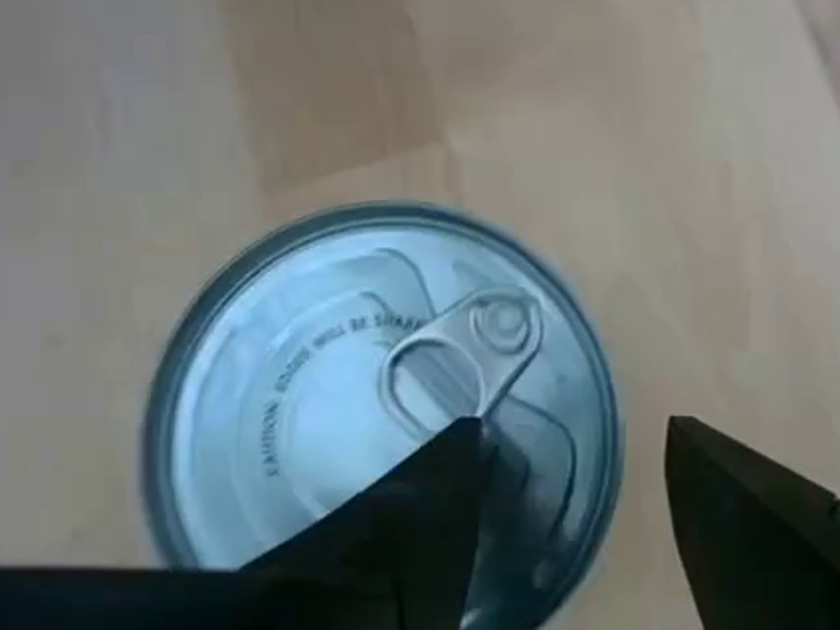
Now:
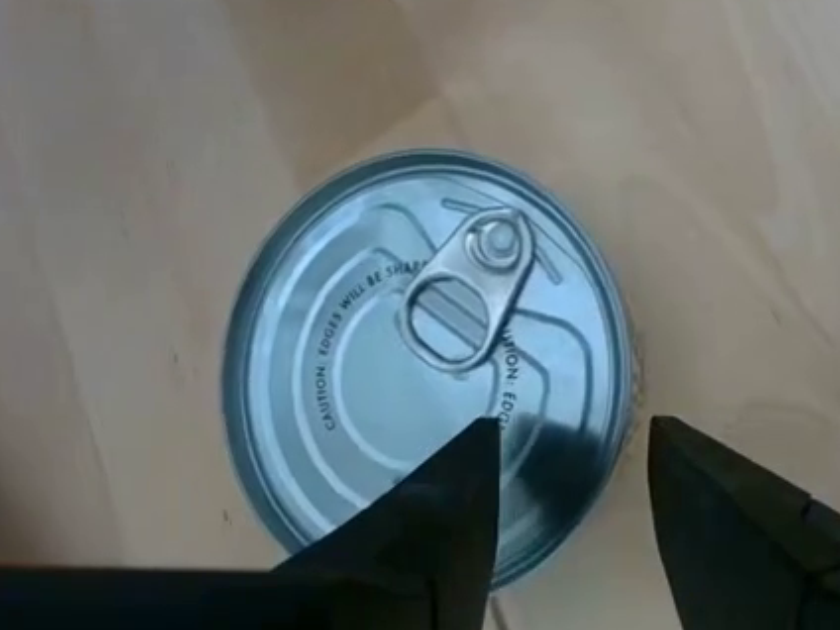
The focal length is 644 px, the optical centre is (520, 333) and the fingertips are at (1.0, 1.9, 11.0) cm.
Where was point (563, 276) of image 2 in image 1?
[564, 373]
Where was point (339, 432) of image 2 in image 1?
[280, 480]
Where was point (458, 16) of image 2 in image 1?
[477, 69]
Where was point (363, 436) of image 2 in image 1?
[307, 488]
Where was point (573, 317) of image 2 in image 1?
[565, 417]
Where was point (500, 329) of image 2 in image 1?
[488, 411]
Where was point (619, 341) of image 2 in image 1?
[608, 452]
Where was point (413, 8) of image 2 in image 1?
[431, 44]
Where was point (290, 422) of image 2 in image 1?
[221, 463]
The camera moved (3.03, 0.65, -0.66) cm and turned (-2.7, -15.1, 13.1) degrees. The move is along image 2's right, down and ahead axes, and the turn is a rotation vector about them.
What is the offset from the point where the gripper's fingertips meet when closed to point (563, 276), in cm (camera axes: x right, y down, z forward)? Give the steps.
In image 1: (564, 373)
Lens distortion: small
Without the rotation = (564, 373) rotated by (2.7, 15.1, -13.1) degrees = (745, 312)
Shift in x = 745 − 563 = 182 px
Pixels from centre = 745 − 520 = 225 px
Depth = (focal length × move right − pixels from centre × move ahead) ÷ shift = (644 × 3.03 − 225 × (-0.66)) ÷ 182 = (1951.32 − (-148.5)) ÷ 182 = 2099.82 ÷ 182 = 11.5 cm
Right of the camera = (x − centre x) × depth ÷ focal length = (563 − 520) × 11.5 ÷ 644 = 0.8 cm
Down from the camera = (y − centre y) × depth ÷ focal length = (276 − 333) × 11.5 ÷ 644 = -1.0 cm
Offset = (right, down, depth) − fingertips = (0.8, -1.0, 11.5) − (1.0, 1.9, 11.0) = (-0.2, -2.9, 0.5) cm
Would the fingertips close on that exact spot? no
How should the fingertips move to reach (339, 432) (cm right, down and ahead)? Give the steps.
In image 1: (280, 480)
Lens distortion: small
Without the rotation = (280, 480) rotated by (2.7, 15.1, -13.1) degrees = (493, 470)
Shift in x = 493 − 339 = 154 px
Pixels from centre = 493 − 520 = -27 px
Depth = (focal length × move right − pixels from centre × move ahead) ÷ shift = (644 × 3.03 − (-27) × (-0.66)) ÷ 154 = (1951.32 − 17.82) ÷ 154 = 1933.5 ÷ 154 = 12.6 cm
Right of the camera = (x − centre x) × depth ÷ focal length = (339 − 520) × 12.6 ÷ 644 = -3.5 cm
Down from the camera = (y − centre y) × depth ÷ focal length = (432 − 333) × 12.6 ÷ 644 = 1.9 cm
Offset = (right, down, depth) − fingertips = (-3.5, 1.9, 12.6) − (1.0, 1.9, 11.0) = (-4.5, 0.0, 1.6) cm
Would the fingertips close on that exact spot? maybe
